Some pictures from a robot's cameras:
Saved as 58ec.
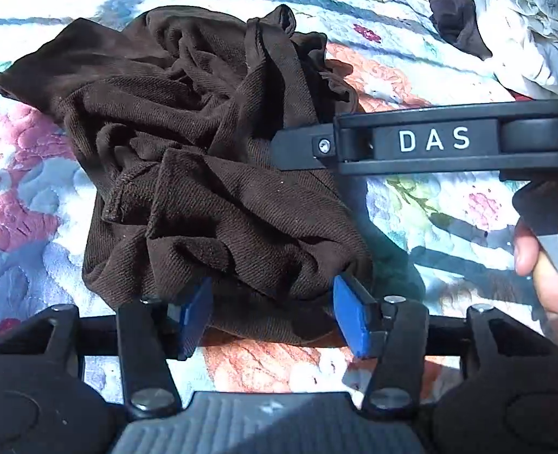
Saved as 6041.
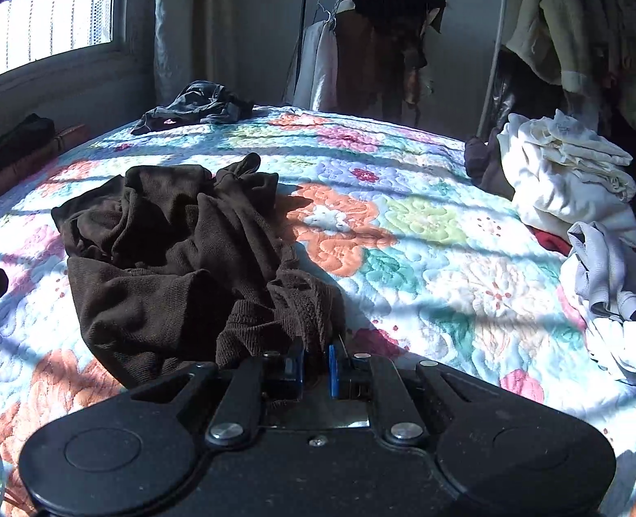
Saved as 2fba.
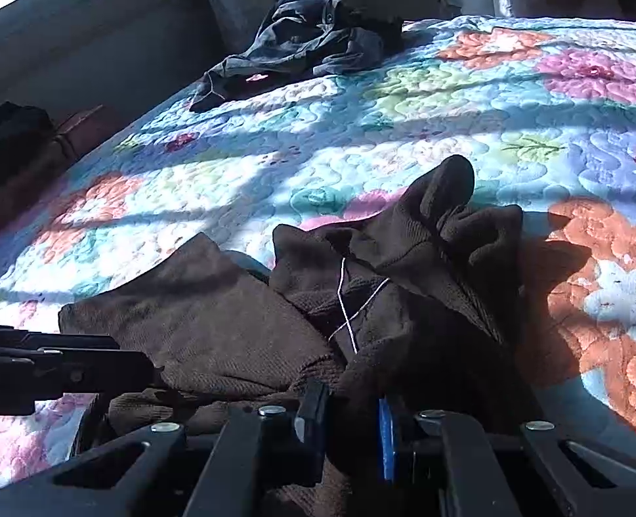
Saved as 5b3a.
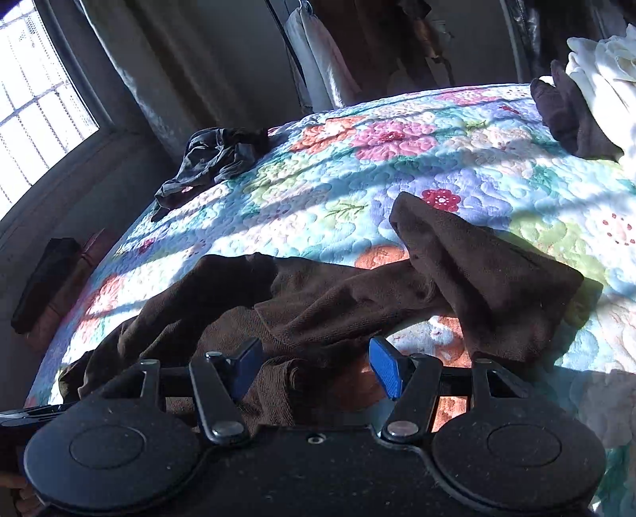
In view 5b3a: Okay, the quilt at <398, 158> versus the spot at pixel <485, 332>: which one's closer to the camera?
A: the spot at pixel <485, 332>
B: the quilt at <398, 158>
A

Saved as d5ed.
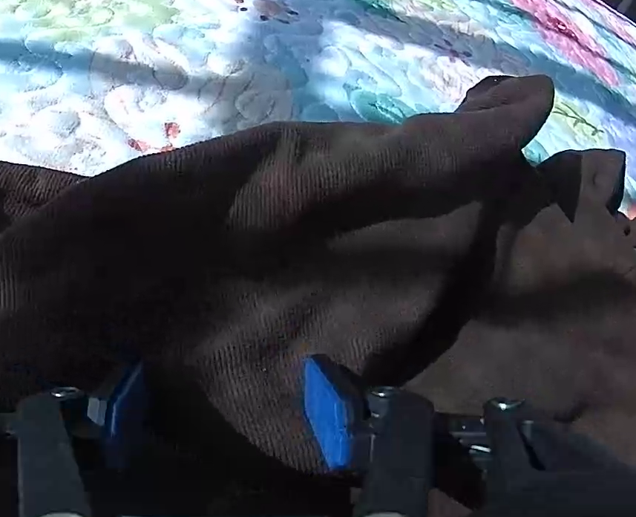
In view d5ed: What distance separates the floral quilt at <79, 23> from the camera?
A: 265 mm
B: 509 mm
A

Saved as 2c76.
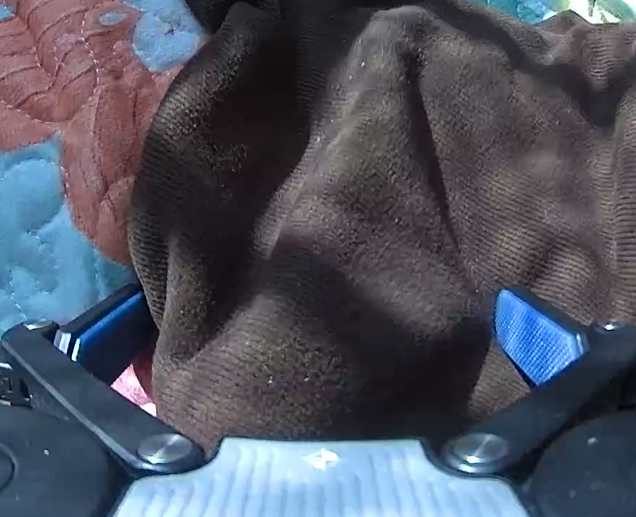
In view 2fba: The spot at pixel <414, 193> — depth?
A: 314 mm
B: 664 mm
A

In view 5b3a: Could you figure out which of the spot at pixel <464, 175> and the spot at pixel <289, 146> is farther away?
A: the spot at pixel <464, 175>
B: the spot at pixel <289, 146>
B

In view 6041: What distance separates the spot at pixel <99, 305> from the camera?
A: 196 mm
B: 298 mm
A

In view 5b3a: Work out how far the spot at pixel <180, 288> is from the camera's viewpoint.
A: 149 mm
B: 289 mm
B

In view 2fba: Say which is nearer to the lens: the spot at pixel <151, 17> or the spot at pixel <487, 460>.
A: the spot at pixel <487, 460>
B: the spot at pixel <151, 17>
A

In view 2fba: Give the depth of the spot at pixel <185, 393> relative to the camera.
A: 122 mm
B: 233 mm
B

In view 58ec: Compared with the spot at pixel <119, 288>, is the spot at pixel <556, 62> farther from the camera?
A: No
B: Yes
B

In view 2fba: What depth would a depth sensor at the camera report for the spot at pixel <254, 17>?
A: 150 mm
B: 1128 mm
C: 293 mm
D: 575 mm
B

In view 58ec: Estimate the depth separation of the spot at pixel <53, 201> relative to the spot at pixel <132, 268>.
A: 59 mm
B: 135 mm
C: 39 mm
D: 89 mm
A

